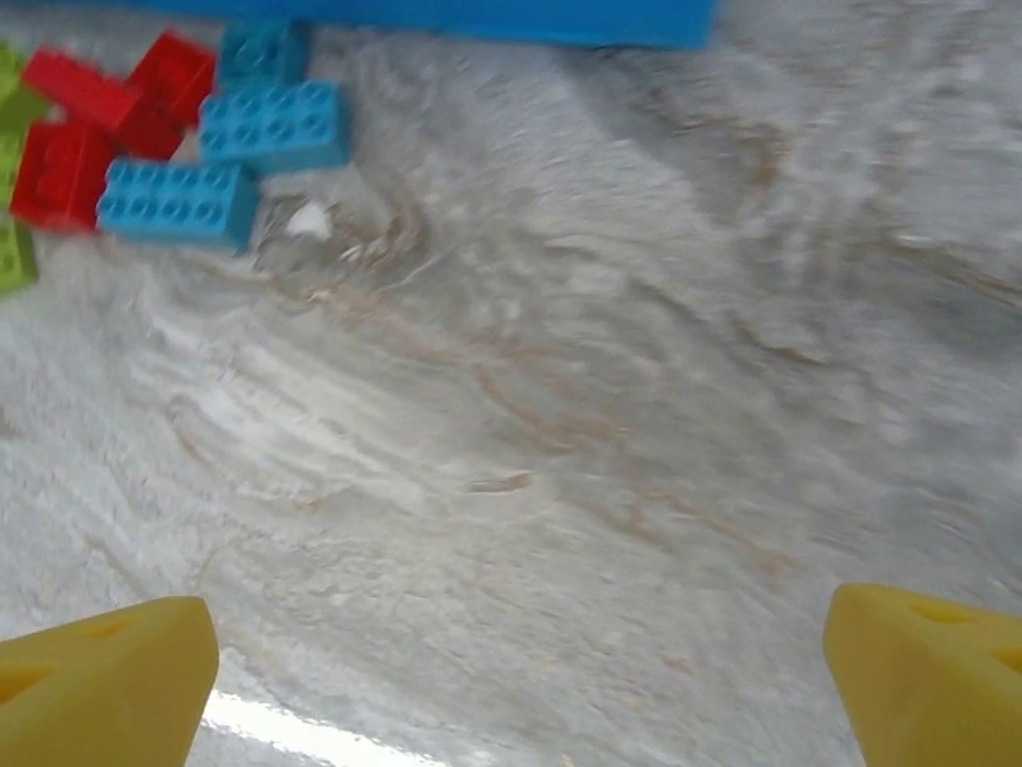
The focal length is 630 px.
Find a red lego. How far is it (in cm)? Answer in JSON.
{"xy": [171, 72], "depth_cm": 28.7}
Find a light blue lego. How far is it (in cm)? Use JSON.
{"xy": [154, 200], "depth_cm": 27.5}
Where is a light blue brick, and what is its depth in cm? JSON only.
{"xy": [261, 51], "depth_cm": 28.3}
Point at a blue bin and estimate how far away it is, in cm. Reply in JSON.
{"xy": [580, 23], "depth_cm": 24.6}
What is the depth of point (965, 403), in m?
0.229
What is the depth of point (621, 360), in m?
0.250
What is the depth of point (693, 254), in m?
0.256
